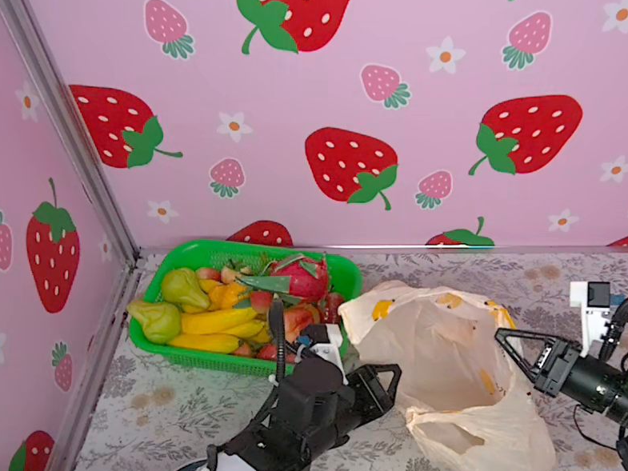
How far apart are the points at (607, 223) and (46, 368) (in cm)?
111.2
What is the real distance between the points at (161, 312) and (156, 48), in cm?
42.7
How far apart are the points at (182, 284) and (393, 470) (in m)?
0.495
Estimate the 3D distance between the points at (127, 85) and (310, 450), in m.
0.709
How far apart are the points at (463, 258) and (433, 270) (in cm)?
7.6
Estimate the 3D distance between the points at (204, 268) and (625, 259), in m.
0.868
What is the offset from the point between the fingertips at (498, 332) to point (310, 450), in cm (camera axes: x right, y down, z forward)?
-23.0, 13.1, -8.4
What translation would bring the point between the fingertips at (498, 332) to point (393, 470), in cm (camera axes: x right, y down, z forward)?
-12.9, 23.0, 18.5
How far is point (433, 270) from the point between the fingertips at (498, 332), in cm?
47.7
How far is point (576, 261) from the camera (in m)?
1.233
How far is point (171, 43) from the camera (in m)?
0.938
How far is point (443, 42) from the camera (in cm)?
94.4
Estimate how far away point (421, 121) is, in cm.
104.9
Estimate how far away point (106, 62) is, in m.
0.955
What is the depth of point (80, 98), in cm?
100.6
